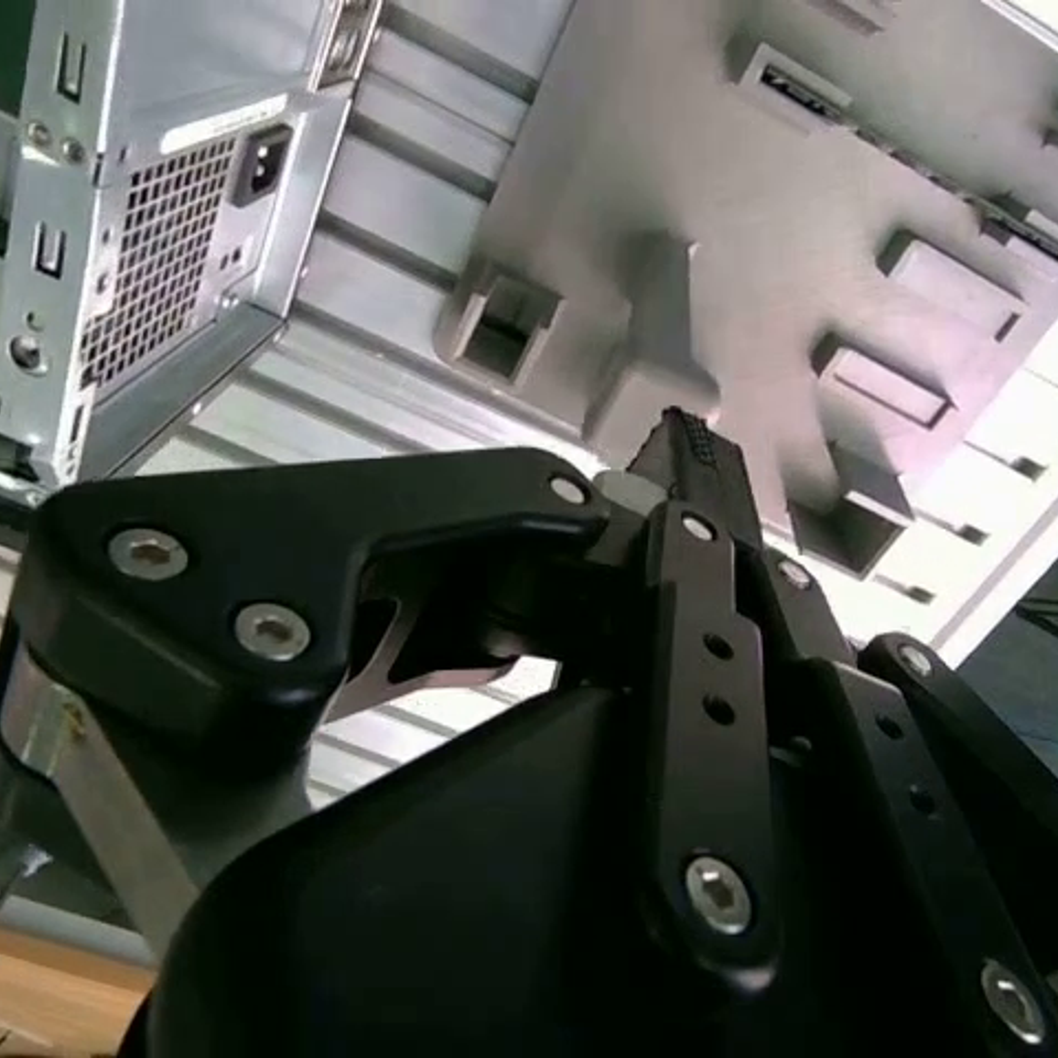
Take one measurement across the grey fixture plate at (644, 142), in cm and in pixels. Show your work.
Real size ≈ 21.3 cm
Edges: (536, 99), (1037, 338)
Apparent size = sqrt((1037 - 536)^2 + (338 - 99)^2) = 555 px
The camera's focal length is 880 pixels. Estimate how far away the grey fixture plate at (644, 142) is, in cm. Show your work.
Distance from the camera = focal length * real size / apparent size = 880 * 21.3 / 555 = 33.8 cm
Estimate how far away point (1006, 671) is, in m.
1.50
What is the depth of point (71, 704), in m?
0.07
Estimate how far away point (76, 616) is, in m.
0.07
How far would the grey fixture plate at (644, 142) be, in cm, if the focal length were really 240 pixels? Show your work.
Distance from the camera = focal length * real size / apparent size = 240 * 21.3 / 555 = 9.2 cm
